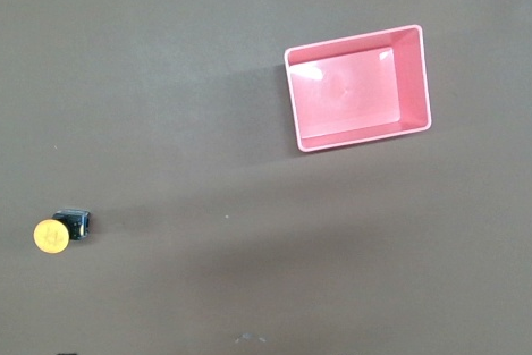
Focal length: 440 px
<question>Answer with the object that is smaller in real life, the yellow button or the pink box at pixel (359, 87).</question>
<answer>The yellow button</answer>
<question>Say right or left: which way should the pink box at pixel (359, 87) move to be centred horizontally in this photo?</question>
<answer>Left</answer>
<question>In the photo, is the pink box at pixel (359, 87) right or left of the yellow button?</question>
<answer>Right</answer>
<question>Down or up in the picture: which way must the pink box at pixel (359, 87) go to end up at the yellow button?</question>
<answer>Down</answer>
